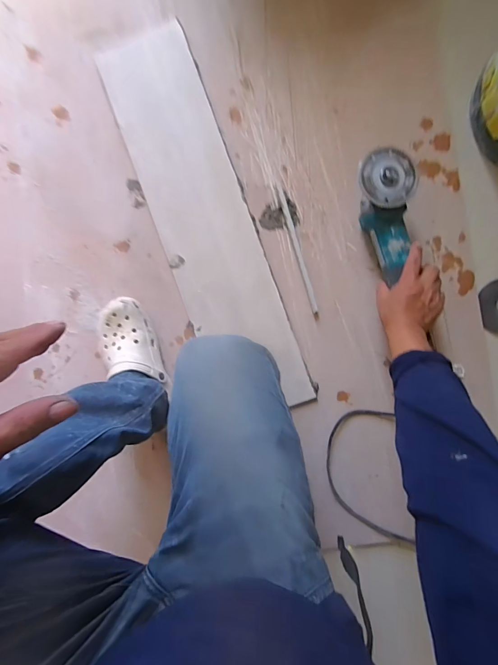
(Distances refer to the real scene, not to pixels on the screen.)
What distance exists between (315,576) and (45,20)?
1066 millimetres

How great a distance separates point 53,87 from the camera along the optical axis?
660mm

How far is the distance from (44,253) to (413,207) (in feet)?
2.44

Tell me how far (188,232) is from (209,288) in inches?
4.59

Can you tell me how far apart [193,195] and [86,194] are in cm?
22.4

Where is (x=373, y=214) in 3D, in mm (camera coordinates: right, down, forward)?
(216, -204, 566)

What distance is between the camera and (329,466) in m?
0.66

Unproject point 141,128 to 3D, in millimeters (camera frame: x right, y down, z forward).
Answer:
(-213, -403, 649)

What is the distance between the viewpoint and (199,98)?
2.092 ft

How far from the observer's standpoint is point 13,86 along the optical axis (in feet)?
2.19

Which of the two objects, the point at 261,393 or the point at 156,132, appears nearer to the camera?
the point at 261,393

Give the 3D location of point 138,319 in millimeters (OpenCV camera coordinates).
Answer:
(-215, -26, 635)

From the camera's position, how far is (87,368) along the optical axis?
28.05 inches

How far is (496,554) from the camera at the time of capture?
0.706 feet

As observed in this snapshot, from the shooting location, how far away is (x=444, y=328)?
0.63 m

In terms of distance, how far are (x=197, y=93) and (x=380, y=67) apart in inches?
13.87

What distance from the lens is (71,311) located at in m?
0.69

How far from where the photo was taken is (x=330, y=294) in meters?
0.64

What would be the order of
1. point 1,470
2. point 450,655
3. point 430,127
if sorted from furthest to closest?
point 430,127 → point 1,470 → point 450,655

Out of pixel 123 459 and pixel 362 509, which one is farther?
pixel 123 459

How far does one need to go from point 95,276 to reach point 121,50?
0.45 m

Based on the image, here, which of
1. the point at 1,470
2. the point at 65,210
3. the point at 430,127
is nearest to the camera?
the point at 1,470
